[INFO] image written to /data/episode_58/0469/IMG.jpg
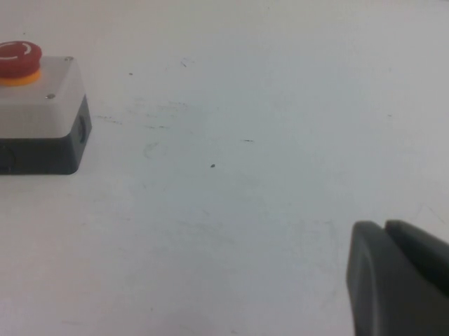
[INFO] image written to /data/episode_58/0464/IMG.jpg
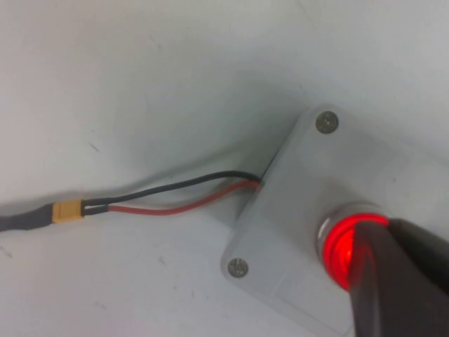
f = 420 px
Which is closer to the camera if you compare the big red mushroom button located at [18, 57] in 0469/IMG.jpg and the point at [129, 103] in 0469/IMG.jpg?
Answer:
big red mushroom button located at [18, 57] in 0469/IMG.jpg
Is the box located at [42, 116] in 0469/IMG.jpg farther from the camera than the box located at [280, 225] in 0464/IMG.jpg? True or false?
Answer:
true
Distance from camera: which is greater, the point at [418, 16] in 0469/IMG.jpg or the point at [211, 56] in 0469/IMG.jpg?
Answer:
point at [418, 16] in 0469/IMG.jpg
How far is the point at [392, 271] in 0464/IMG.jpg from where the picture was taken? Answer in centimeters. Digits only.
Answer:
7.3
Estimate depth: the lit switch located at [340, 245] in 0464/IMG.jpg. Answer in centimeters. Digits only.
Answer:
13.0
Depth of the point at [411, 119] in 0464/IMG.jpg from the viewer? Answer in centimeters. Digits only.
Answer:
20.8
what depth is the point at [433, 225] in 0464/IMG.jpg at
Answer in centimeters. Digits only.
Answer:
14.0
